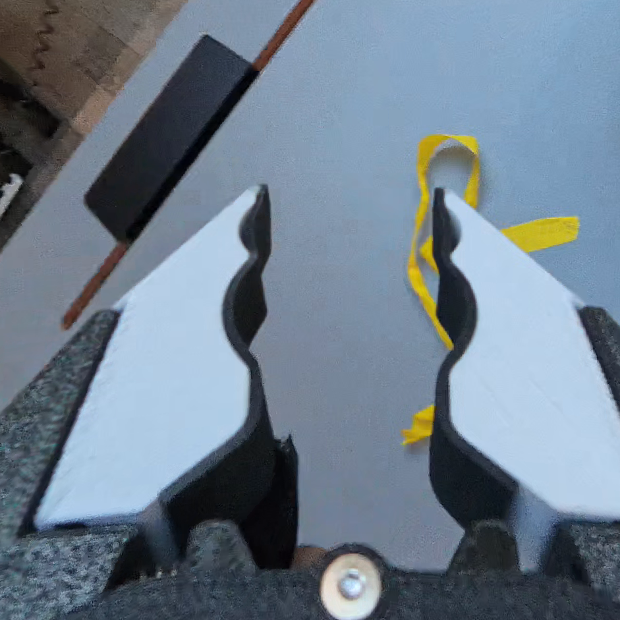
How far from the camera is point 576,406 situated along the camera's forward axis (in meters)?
0.07

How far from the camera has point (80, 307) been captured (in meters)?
0.65

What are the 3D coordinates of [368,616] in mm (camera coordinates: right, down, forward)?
(6, 29, 55)

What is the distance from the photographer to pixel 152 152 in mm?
635

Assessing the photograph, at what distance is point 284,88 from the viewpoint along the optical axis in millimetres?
558

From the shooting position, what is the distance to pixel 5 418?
0.261 ft

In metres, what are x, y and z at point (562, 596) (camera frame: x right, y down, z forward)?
(0.025, 0.027, 0.053)

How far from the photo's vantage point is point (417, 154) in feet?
1.56

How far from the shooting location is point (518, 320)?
0.289 ft

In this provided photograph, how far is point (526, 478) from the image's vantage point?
6.7 cm

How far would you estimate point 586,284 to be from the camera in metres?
0.40
